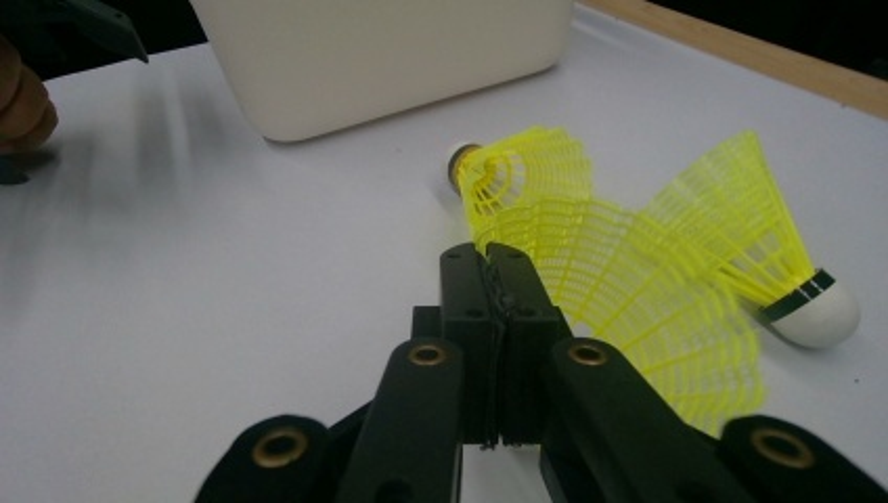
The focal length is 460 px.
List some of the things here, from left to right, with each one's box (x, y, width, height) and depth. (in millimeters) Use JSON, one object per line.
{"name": "white plastic container", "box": [191, 0, 383, 140], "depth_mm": 267}
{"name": "yellow shuttlecock", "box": [643, 132, 218, 216], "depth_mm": 169}

